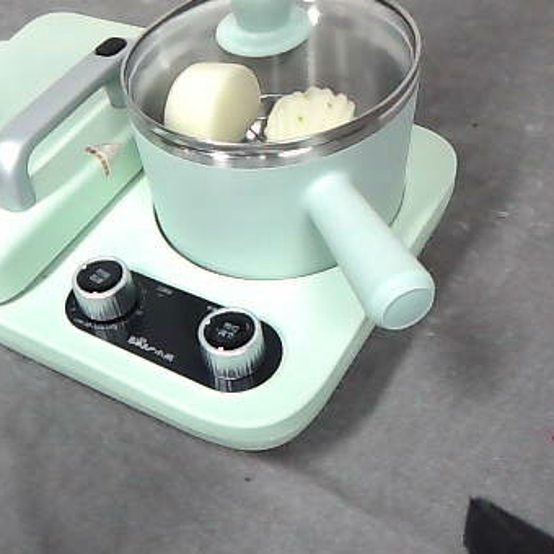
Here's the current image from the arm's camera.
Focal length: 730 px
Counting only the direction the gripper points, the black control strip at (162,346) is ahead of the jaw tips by 264 mm.
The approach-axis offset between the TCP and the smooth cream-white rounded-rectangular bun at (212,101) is 329 mm.
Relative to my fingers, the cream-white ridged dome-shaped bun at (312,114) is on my right.
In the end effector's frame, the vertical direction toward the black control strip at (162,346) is down.
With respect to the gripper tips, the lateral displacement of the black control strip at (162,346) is 17 mm to the left.
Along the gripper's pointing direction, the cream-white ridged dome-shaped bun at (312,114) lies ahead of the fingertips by 311 mm.
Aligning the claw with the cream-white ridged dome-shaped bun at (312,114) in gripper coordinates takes 64 mm to the right and 47 mm up.
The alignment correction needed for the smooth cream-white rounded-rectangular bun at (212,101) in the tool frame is 11 mm to the right and 53 mm up.
